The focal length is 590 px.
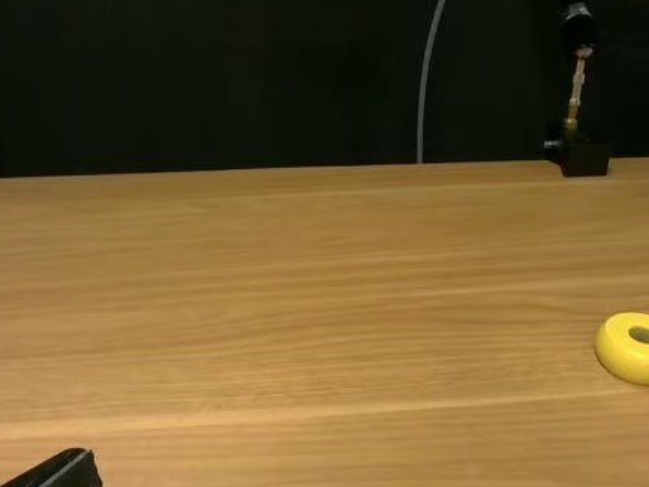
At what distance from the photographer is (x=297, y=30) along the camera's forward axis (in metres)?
0.644

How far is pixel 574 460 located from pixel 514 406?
42 mm

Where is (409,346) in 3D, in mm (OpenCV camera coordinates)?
(52, 63, 351)

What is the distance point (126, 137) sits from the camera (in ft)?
2.270

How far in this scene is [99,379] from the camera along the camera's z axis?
337 mm

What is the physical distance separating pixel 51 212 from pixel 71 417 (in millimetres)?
278

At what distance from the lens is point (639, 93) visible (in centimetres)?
68.3

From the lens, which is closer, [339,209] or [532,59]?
[339,209]

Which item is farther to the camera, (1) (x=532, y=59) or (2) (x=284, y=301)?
(1) (x=532, y=59)

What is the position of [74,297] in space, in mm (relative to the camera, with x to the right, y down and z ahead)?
(-171, 38, 415)

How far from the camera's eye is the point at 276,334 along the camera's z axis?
36.7cm

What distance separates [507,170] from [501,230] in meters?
0.138

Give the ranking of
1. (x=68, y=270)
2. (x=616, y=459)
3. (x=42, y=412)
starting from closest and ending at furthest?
(x=616, y=459) → (x=42, y=412) → (x=68, y=270)

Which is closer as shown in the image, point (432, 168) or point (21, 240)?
point (21, 240)

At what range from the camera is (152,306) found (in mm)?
402

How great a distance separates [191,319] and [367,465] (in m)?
0.164

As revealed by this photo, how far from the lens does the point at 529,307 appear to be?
38.0 centimetres

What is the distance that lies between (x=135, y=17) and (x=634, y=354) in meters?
0.572

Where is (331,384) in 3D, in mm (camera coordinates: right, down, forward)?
(4, 79, 325)

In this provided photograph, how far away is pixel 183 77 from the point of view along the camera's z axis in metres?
0.663

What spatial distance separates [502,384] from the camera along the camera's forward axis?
0.317m

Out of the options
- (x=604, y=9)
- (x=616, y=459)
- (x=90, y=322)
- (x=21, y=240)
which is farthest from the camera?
(x=604, y=9)

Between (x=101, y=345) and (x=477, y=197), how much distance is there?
34.2cm
